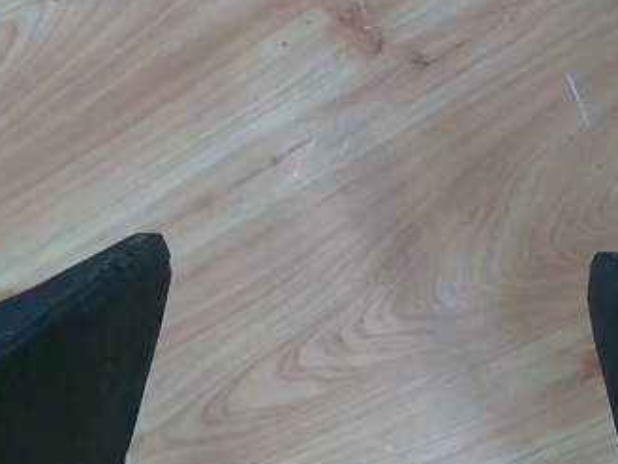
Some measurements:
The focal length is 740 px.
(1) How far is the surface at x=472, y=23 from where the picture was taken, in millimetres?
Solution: 290 mm.
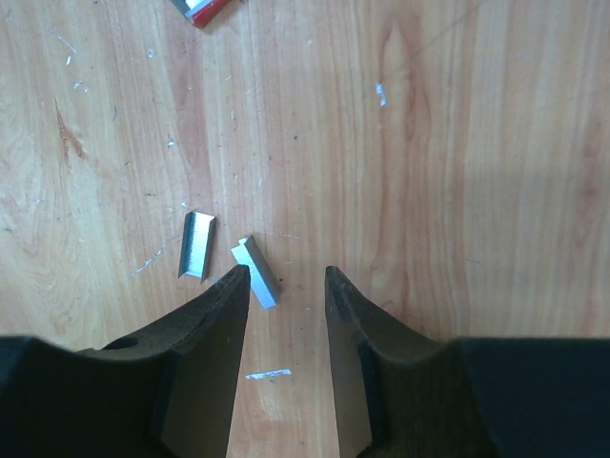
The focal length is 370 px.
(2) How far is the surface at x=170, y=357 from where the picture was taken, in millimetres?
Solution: 62 mm.
